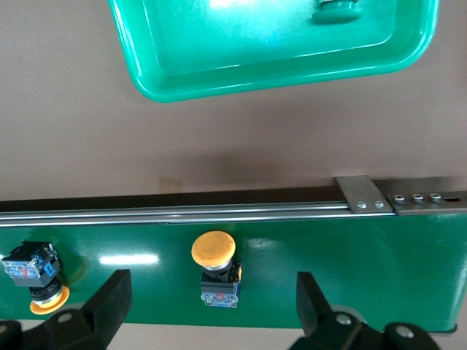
**Question:** How far must the fingertips go to be at the yellow button @ (213,249)?
**Answer:** approximately 3.6 inches

**Question:** Please find the distance between the green tray @ (190,49) and the gripper's fingertips.
**Answer:** approximately 8.1 inches

